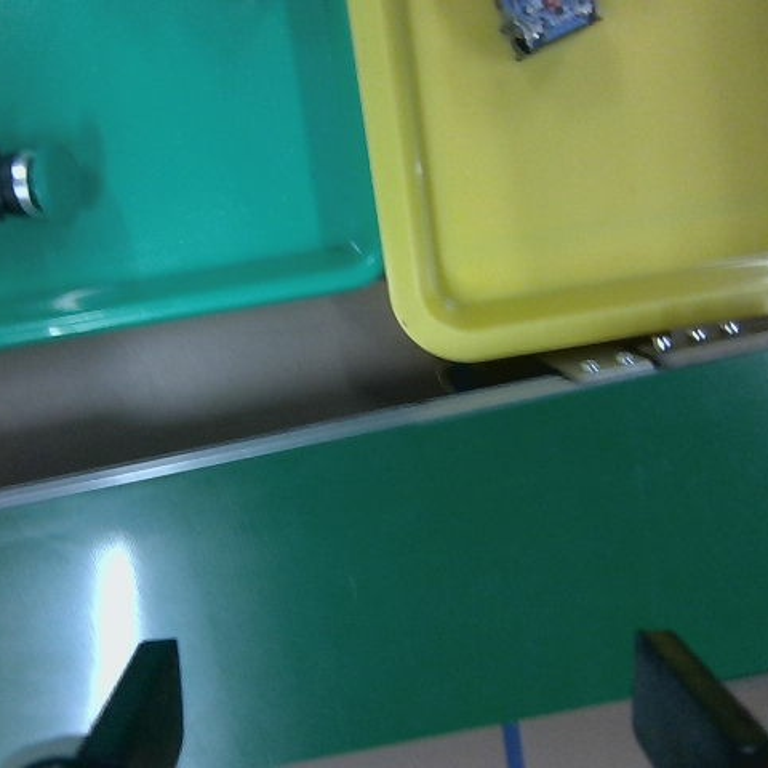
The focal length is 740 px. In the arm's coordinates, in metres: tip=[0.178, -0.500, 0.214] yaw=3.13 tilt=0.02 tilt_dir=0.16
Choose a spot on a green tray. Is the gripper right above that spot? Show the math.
Green tray: at (207, 116)
Spot straight below the gripper: (382, 477)
Error right in the image: about -0.078 m
Error up in the image: about 0.164 m
Image right, in the arm's axes = (cos(yaw), sin(yaw)) = (cos(3.13), sin(3.13)) = (-1.000, 0.012)
Image up, in the arm's axes = (-sin(yaw), cos(yaw)) = (-0.012, -1.000)
Move = error right * image right + error up * image up = -0.078 * (-1.000, 0.012) + 0.164 * (-0.012, -1.000) = (0.076, -0.165) m
New position = tip + move = (0.178, -0.500) + (0.076, -0.165) = (0.254, -0.665) m
Distance to move = sqrt(0.076^2 + (-0.165)^2) = 0.182 m
Lined up (within 0.02 m)? 0.182 >= 0.02, so no
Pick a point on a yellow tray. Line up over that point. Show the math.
Yellow tray: at (644, 176)
Spot straight below the gripper: (382, 477)
Error right in the image: about 0.129 m
Error up in the image: about 0.131 m
Image right, in the arm's axes = (cos(yaw), sin(yaw)) = (cos(3.13), sin(3.13)) = (-1.000, 0.012)
Image up, in the arm's axes = (-sin(yaw), cos(yaw)) = (-0.012, -1.000)
Move = error right * image right + error up * image up = 0.129 * (-1.000, 0.012) + 0.131 * (-0.012, -1.000) = (-0.131, -0.129) m
New position = tip + move = (0.178, -0.500) + (-0.131, -0.129) = (0.047, -0.629) m
Distance to move = sqrt((-0.131)^2 + (-0.129)^2) = 0.184 m
Lined up already (within 0.02 m)? 0.184 >= 0.02, so no
